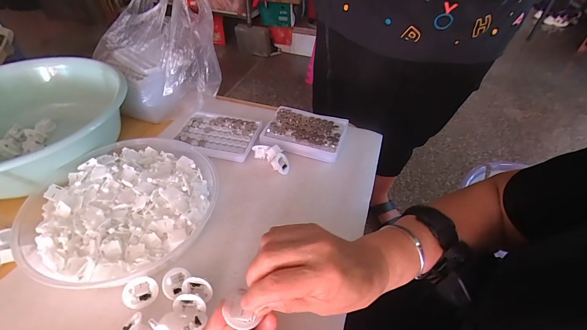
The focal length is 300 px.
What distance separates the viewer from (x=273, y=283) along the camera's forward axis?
219 mm

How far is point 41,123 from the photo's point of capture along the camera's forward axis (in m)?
0.54

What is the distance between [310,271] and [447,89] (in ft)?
2.22

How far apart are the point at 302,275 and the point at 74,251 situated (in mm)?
284

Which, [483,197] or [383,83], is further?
[383,83]

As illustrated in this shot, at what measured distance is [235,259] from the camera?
1.182ft

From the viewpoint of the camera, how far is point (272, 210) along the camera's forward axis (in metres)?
0.41

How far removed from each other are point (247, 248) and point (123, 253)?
14.0 cm

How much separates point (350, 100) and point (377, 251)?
527mm

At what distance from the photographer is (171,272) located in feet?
1.06

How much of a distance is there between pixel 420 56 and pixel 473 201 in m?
0.33

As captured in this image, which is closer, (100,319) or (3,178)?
(100,319)

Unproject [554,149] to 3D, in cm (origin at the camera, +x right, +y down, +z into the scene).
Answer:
(146.2, -8.7, 167.0)

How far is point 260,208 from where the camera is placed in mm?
411

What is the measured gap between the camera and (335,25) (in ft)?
1.95

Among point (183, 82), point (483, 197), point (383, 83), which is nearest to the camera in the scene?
point (483, 197)

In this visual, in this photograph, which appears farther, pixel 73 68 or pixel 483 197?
pixel 73 68

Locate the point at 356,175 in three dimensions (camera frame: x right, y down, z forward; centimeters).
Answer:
(10.0, 1.6, 46.9)

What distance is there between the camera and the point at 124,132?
22.25 inches

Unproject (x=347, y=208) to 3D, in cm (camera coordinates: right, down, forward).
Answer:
(7.7, 6.2, 42.0)

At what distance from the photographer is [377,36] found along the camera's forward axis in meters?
0.55

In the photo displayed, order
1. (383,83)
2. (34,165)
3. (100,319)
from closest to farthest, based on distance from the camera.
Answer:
(100,319)
(34,165)
(383,83)

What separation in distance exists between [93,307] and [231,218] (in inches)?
6.79
